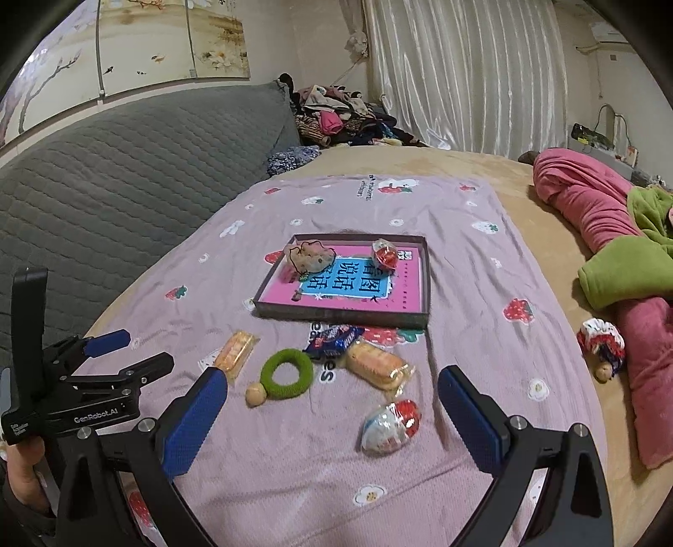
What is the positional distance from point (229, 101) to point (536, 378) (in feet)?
5.05

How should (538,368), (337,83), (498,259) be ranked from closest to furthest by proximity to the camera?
(538,368) → (498,259) → (337,83)

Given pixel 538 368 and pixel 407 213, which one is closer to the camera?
pixel 538 368

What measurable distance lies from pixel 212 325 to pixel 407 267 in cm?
39.2

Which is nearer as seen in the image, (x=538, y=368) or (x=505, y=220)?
(x=538, y=368)

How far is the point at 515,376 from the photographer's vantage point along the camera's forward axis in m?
0.28

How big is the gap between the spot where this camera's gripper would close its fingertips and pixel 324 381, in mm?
222

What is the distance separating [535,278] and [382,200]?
1.577ft

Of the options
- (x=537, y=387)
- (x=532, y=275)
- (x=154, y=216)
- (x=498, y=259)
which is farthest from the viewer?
(x=154, y=216)

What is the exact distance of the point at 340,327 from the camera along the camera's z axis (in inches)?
15.47

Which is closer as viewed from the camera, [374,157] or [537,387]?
[537,387]

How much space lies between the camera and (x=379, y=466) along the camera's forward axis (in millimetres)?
235

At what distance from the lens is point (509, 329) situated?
34.0cm

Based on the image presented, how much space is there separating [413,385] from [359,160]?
1236 mm

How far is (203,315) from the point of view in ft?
1.52

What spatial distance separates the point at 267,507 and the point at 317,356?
8.68 inches

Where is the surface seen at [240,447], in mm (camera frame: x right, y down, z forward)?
(-115, 189, 264)

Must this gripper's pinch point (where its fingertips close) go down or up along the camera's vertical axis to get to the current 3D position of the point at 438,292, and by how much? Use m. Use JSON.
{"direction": "up", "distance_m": 0.039}

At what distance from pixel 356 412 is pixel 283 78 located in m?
2.25

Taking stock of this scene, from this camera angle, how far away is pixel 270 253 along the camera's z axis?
0.61 meters

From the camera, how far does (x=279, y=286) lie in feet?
1.67

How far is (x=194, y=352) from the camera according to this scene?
39.4cm

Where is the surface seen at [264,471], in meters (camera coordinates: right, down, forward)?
(-0.080, 0.204, 0.238)

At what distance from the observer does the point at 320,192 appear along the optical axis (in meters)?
0.84

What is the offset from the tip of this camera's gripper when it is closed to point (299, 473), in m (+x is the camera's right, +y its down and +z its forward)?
(-0.040, 0.163, 0.106)

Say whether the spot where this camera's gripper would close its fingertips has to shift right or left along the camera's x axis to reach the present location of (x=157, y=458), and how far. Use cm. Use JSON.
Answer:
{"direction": "left", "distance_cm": 5.2}

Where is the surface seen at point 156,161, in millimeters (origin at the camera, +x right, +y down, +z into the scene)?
(-619, -462, 655)
